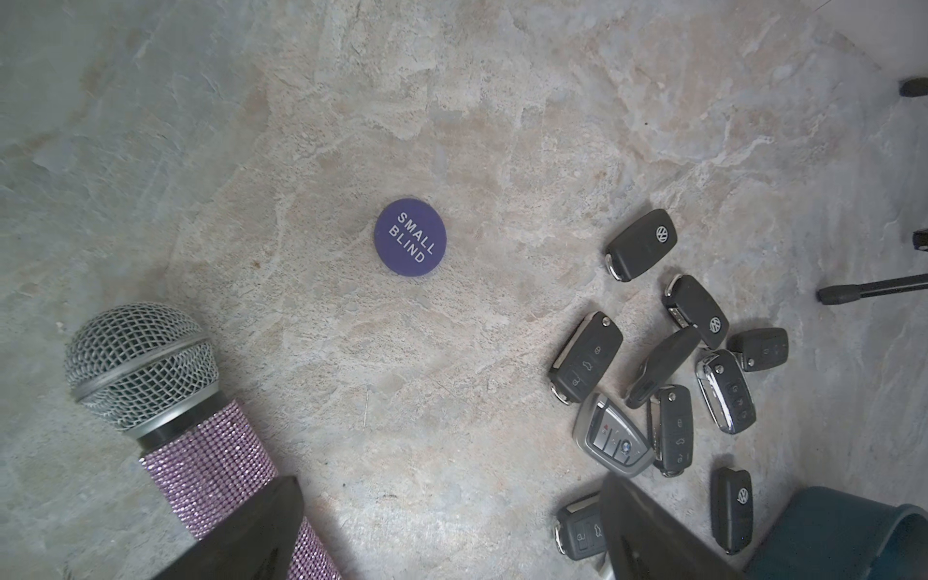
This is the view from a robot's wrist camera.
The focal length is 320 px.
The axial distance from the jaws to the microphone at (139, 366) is 4.4 centimetres.
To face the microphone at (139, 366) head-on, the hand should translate 12.7 centimetres left and 0.7 centimetres up.
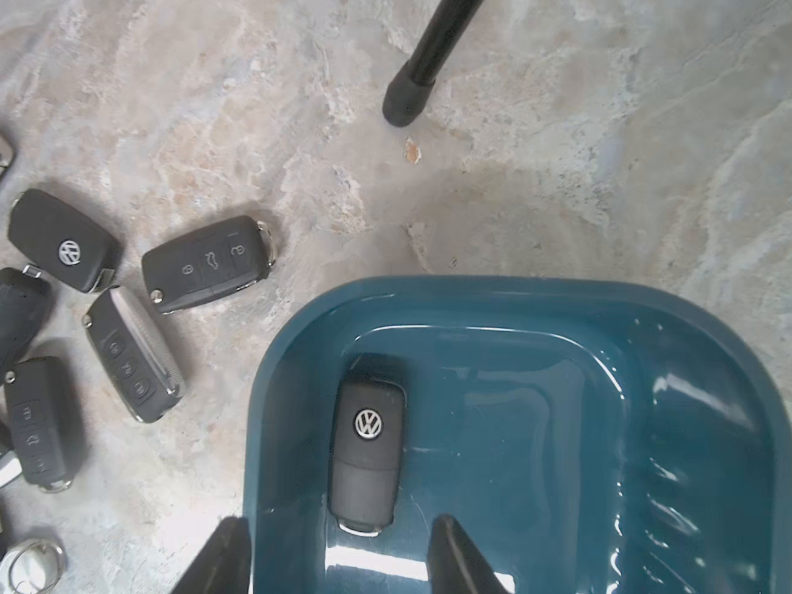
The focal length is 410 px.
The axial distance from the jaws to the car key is 7.6 centimetres.
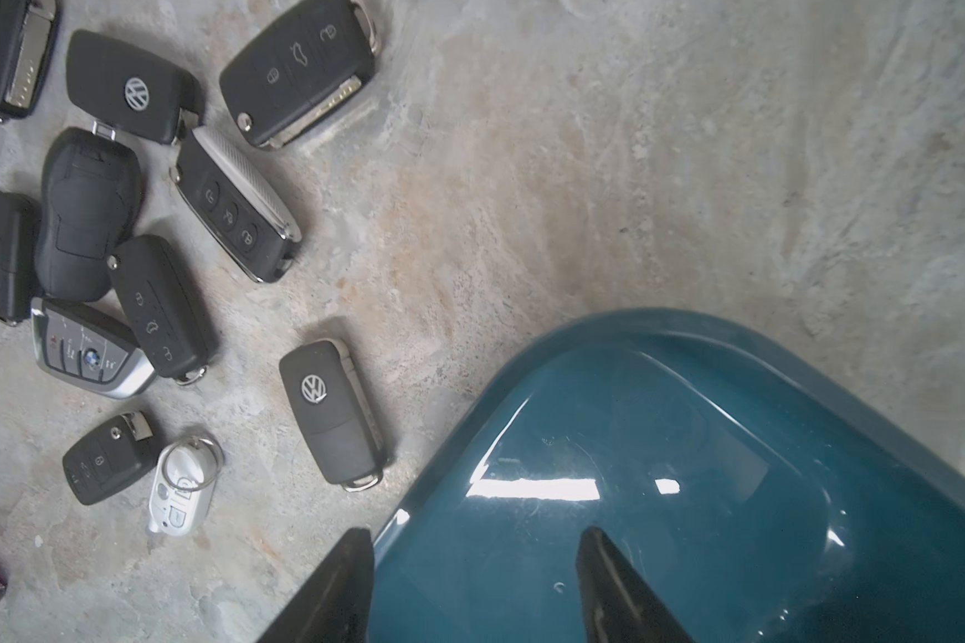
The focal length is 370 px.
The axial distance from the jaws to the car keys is 11.8 centimetres.
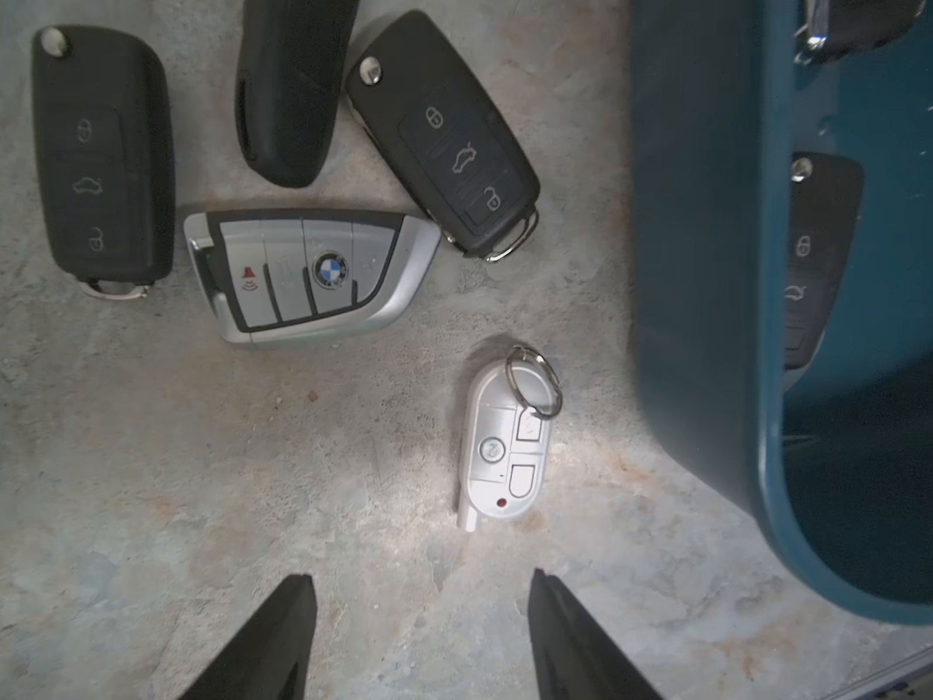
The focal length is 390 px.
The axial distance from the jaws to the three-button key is 5.8 centimetres.
